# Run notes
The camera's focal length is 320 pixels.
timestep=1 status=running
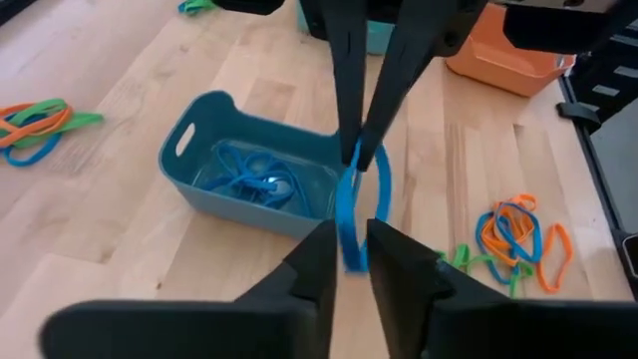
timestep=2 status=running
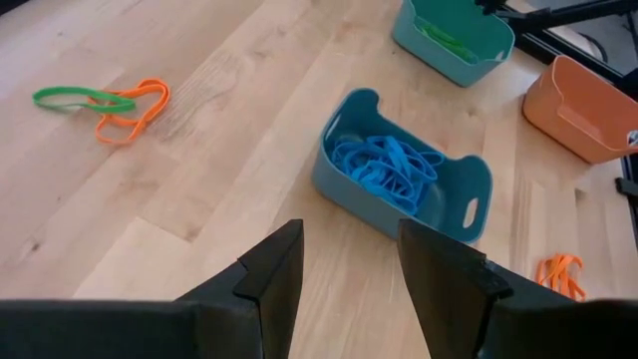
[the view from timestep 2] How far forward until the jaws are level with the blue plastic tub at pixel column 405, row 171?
0.189 m
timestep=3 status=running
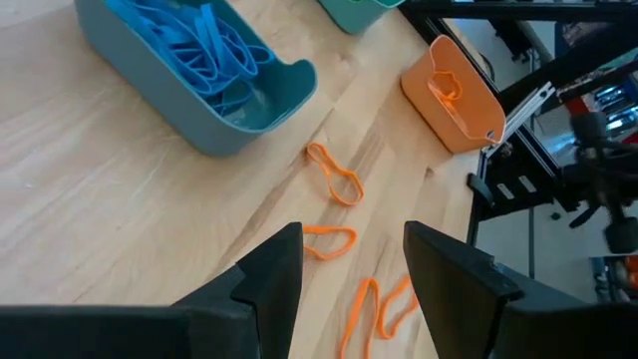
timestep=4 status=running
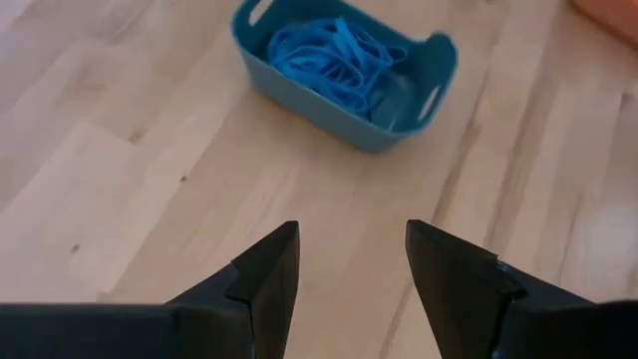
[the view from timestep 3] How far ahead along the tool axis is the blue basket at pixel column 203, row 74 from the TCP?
0.150 m
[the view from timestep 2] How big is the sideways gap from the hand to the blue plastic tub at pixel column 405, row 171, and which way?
right by 0.066 m
